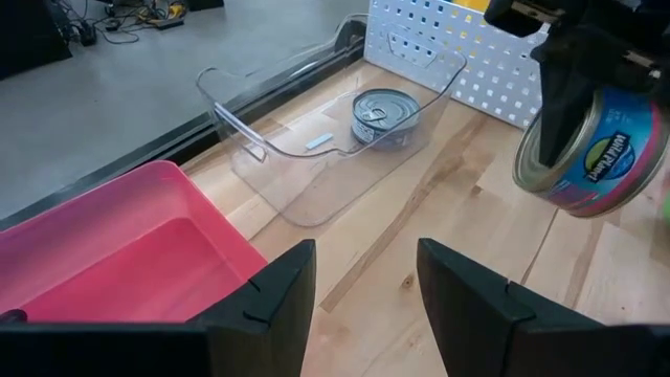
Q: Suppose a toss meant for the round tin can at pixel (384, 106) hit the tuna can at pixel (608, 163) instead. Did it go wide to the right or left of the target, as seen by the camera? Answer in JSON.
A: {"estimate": "right"}
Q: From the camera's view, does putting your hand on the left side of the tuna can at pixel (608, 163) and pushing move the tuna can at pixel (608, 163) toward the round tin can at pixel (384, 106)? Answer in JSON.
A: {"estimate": "no"}
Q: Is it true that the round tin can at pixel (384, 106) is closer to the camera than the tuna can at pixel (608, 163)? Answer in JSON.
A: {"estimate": "no"}
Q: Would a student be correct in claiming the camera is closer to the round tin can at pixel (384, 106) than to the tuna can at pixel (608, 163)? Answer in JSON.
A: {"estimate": "no"}
